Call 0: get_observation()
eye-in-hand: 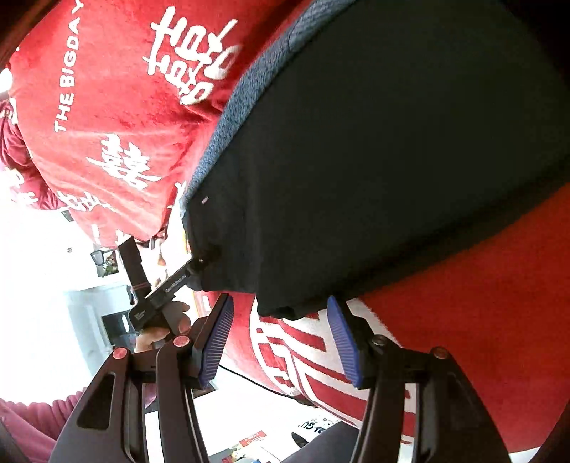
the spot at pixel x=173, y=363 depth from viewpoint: 6.4 centimetres
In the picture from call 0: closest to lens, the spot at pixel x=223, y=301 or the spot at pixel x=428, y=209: the spot at pixel x=428, y=209
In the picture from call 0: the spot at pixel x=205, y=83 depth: 23.2 centimetres
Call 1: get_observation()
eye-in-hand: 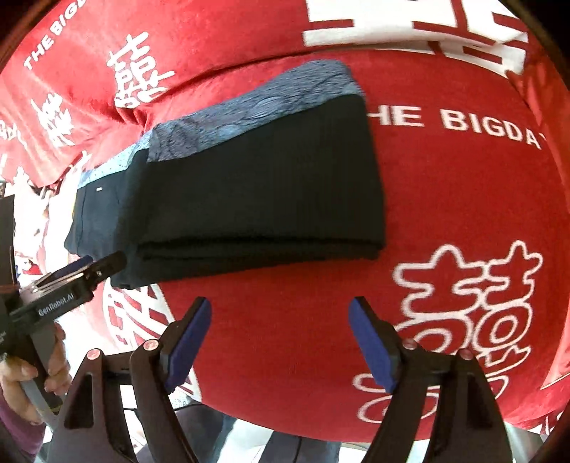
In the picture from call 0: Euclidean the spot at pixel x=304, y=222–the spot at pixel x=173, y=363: 11.6 centimetres
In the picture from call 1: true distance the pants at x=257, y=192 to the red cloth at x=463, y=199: 15.1 centimetres
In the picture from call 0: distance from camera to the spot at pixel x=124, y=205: 59.8 centimetres
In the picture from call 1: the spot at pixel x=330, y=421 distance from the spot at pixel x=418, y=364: 12.7 centimetres
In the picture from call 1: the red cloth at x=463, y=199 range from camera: 11.4 centimetres
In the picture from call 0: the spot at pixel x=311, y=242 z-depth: 14.4 centimetres
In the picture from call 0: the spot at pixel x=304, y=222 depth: 14.9 centimetres
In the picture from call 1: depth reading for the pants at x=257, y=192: 14.9 centimetres
